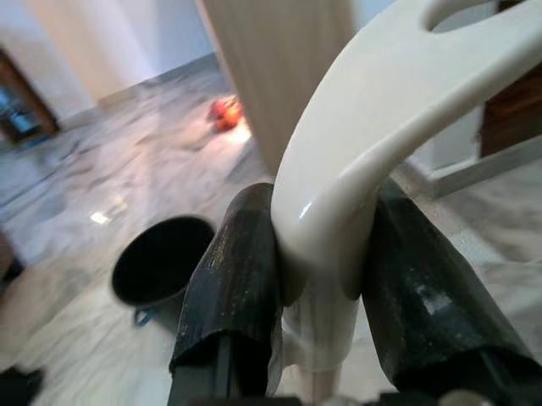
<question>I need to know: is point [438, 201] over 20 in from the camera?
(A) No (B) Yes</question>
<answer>(B) Yes</answer>
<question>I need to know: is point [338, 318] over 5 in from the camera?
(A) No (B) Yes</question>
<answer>(A) No</answer>
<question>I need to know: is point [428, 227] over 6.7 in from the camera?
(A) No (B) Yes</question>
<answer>(A) No</answer>
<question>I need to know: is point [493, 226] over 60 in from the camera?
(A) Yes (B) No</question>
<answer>(B) No</answer>
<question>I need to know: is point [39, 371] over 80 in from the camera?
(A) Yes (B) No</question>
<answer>(B) No</answer>
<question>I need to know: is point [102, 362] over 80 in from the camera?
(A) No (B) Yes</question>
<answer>(A) No</answer>
